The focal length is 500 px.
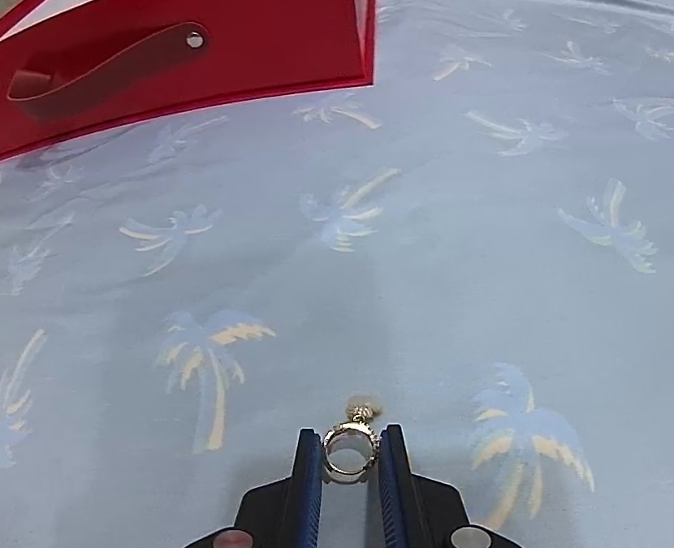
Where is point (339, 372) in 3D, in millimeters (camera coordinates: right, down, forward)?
(1, 29, 149)

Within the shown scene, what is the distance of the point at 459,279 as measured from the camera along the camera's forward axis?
0.167m

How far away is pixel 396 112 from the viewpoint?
256mm

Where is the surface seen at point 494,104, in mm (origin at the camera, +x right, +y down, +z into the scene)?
(84, -93, 252)

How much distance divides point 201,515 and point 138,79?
255 millimetres

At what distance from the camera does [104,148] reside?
0.950ft

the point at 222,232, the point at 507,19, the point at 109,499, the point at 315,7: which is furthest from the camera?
the point at 507,19

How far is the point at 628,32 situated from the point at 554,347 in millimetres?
331

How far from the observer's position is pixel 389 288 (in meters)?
0.169

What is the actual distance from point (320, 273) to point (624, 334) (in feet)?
0.349

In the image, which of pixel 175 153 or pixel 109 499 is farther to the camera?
pixel 175 153

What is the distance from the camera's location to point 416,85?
27.7 cm

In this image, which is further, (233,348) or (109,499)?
(233,348)

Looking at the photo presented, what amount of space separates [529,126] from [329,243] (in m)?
0.124

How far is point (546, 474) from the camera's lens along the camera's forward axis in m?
0.115

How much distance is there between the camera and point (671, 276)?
0.154 meters

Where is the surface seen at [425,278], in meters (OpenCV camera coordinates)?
(0.030, 0.001, 0.170)

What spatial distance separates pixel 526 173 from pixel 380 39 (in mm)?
189

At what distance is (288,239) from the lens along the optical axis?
19.5 centimetres

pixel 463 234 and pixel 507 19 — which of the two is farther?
pixel 507 19

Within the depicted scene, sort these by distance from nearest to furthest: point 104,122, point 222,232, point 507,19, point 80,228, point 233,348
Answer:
point 233,348 < point 222,232 < point 80,228 < point 104,122 < point 507,19

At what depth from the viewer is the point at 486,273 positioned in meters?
0.168

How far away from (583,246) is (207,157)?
0.607ft
